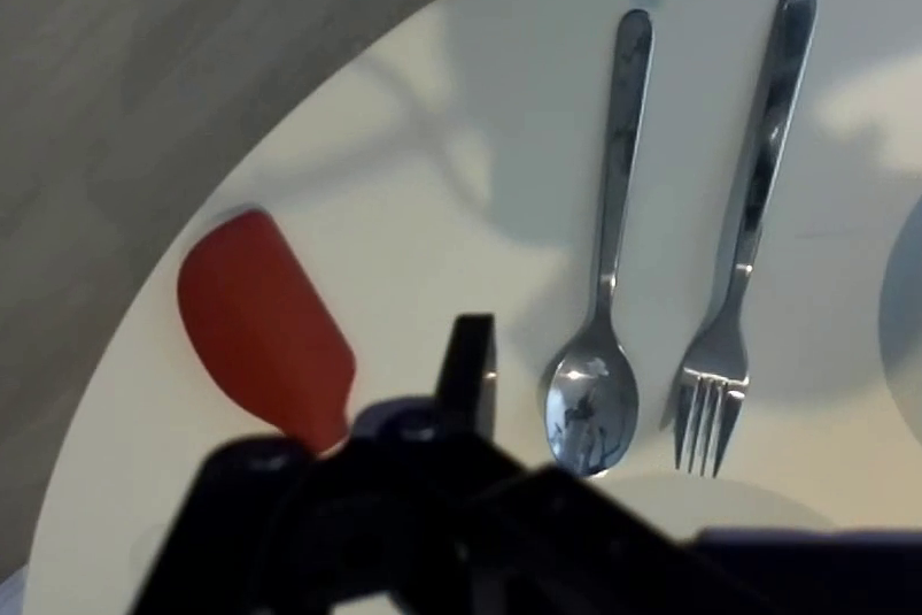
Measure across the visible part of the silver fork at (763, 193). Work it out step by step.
Actual size ≈ 19.7 cm
Edge pixels: (687, 471), (816, 3)
Apparent size = √((816 − 687)² + (471 − 3)²) = 485 px
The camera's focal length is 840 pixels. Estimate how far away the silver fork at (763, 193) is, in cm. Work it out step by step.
Depth = focal length × actual size / apparent size = 840 × 19.7 / 485 = 34.1 cm
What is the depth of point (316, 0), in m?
1.106
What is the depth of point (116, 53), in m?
1.179
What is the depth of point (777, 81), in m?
0.308
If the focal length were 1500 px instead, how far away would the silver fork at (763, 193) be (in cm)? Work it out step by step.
Depth = focal length × actual size / apparent size = 1500 × 19.7 / 485 = 60.9 cm
